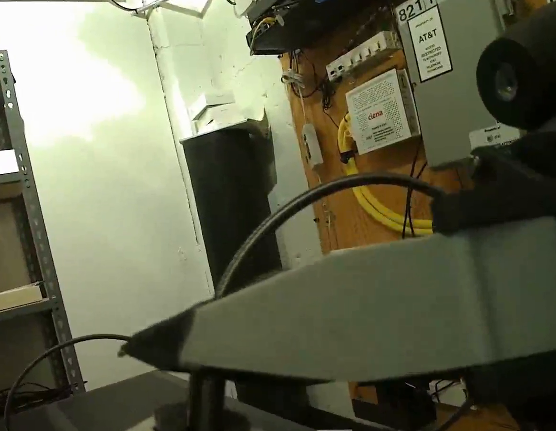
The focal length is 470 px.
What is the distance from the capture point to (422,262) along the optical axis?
91 mm

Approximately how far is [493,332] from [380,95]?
1.217 m

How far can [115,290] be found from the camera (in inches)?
64.60

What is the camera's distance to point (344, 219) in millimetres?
1494

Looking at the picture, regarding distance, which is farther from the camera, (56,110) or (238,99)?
(238,99)

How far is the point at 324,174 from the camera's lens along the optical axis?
1528mm

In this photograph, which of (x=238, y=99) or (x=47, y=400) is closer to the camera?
(x=47, y=400)

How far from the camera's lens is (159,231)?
70.47 inches

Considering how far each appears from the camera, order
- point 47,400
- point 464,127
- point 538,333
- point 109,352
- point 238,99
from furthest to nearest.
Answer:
point 238,99 > point 109,352 > point 47,400 > point 464,127 > point 538,333

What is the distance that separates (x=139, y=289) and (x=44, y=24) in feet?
3.477

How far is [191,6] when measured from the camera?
6.411 feet

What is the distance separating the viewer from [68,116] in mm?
1657

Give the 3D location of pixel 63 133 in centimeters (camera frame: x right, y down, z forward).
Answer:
(-77.0, -32.0, 163.6)

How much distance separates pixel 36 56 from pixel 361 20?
1144mm

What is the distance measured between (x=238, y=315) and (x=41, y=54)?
187.2cm

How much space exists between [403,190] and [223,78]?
96.9 centimetres

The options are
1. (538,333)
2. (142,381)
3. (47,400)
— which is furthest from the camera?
(47,400)

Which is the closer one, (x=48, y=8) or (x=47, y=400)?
(x=47, y=400)

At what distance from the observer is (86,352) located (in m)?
1.536

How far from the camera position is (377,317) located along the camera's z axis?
0.089 metres

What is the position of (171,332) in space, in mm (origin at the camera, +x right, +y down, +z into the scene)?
(-23, 25, 98)

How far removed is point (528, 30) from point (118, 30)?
196.9 centimetres

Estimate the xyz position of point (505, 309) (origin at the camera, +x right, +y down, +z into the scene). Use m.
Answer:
(0.043, 0.017, 0.088)
